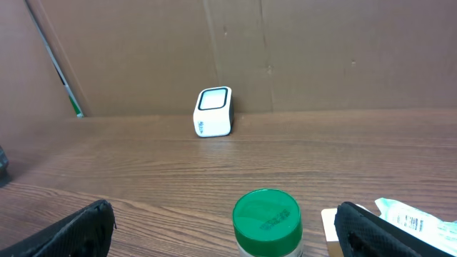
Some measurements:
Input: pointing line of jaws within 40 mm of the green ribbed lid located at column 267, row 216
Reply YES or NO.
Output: NO.
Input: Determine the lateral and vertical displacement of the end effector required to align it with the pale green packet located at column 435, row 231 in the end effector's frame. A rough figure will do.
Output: The in-plane displacement from the gripper axis to the pale green packet located at column 435, row 231 amounts to 19 cm right and 10 cm down.
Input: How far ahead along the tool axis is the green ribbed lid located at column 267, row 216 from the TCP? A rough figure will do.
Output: 9 cm from the fingertips.
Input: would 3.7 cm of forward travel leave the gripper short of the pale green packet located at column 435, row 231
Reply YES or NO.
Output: YES.
